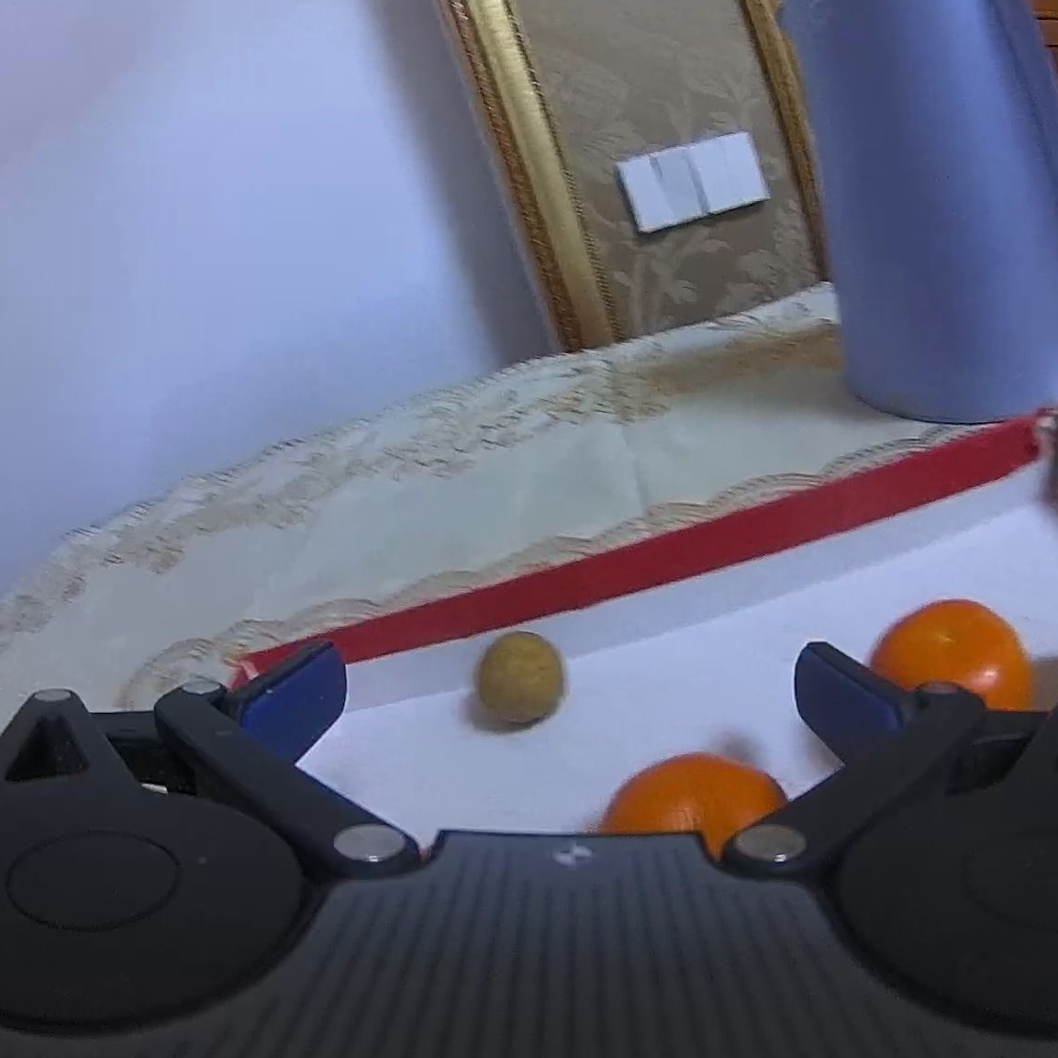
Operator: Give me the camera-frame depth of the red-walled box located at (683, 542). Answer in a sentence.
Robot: From the lens, the red-walled box located at (683, 542) is about 21.9 centimeters away.
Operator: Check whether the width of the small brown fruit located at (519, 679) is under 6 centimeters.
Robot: yes
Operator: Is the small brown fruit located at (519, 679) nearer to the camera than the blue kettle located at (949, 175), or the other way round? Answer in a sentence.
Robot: In the comparison between the blue kettle located at (949, 175) and the small brown fruit located at (519, 679), the closer to the camera is the small brown fruit.
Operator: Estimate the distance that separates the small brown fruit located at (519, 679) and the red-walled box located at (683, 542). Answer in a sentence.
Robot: The distance separating the small brown fruit located at (519, 679) and the red-walled box located at (683, 542) is roughly 6.8 centimeters.
